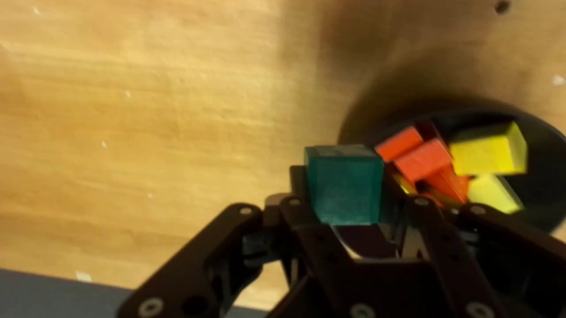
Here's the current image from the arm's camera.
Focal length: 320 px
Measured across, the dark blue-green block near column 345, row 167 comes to 1.3in.
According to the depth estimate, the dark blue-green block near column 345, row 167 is 5.7in from the camera.
